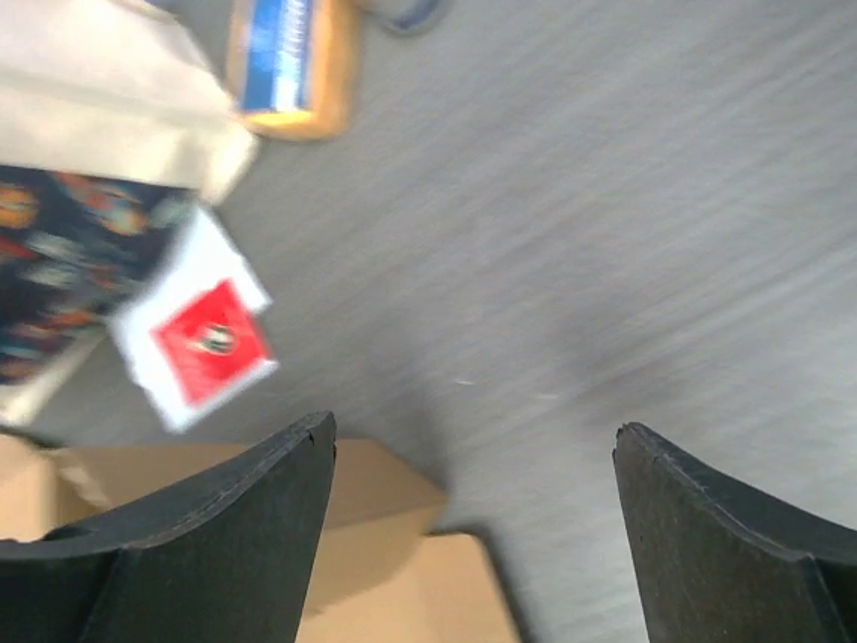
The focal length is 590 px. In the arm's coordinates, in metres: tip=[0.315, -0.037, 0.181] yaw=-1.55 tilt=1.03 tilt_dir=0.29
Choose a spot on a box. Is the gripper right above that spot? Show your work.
Box: at (406, 637)
Where the gripper would land: (610, 423)
Gap right in the picture ~ -0.119 m
Gap up in the picture ~ -0.124 m
Picture right, in the arm's axes = (cos(yaw), sin(yaw)) = (cos(-1.55), sin(-1.55)) = (0.021, -1.000)
Picture up, in the arm's axes = (-sin(yaw), cos(yaw)) = (1.000, 0.021)
Move = gap right * picture right + gap up * picture up = -0.119 * (0.021, -1.000) + (-0.124) * (1.000, 0.021) = (-0.126, 0.116) m
Goal = tip + move = (0.315, -0.037) + (-0.126, 0.116) = (0.189, 0.079) m
Length of the move = sqrt((-0.126)**2 + 0.116**2) = 0.171 m
Lined up (within 0.02 m)? 0.171 >= 0.02, so no
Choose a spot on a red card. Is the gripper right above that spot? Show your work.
Red card: at (212, 341)
Where the gripper would land: (610, 423)
Gap right in the picture ~ -0.271 m
Gap up in the picture ~ 0.054 m
Picture right, in the arm's axes = (cos(yaw), sin(yaw)) = (cos(-1.55), sin(-1.55)) = (0.021, -1.000)
Picture up, in the arm's axes = (-sin(yaw), cos(yaw)) = (1.000, 0.021)
Move = gap right * picture right + gap up * picture up = -0.271 * (0.021, -1.000) + 0.054 * (1.000, 0.021) = (0.048, 0.272) m
Goal = tip + move = (0.315, -0.037) + (0.048, 0.272) = (0.363, 0.235) m
Length of the move = sqrt(0.048**2 + 0.272**2) = 0.276 m
Lined up (within 0.02 m)? 0.276 >= 0.02, so no
